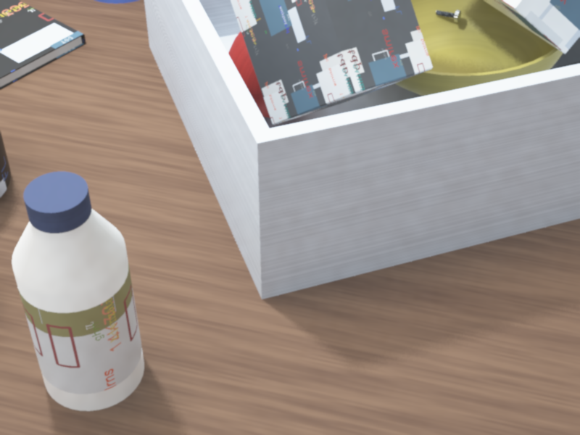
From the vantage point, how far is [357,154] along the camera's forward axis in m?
0.530

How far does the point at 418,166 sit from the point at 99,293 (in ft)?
0.654

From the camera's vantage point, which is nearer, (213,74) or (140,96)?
(213,74)

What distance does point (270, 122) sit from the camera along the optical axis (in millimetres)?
709

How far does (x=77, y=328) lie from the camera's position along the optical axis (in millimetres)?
475

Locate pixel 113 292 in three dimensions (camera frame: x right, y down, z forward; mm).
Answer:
(-88, 37, 474)

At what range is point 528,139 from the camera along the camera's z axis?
569 millimetres

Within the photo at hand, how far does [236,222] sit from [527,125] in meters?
0.187

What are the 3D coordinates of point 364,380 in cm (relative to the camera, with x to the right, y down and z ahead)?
(4.2, 9.1, 53.6)

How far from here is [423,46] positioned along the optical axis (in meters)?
0.596

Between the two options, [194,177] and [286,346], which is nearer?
[286,346]

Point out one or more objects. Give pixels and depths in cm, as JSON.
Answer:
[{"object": "bolt", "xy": [450, 14], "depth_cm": 76.5}]

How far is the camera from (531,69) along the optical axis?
65.7 cm

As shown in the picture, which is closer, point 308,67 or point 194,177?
point 308,67

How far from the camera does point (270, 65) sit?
2.044ft

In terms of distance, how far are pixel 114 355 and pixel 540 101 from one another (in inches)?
10.98

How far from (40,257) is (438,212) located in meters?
0.247

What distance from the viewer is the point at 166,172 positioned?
26.39 inches
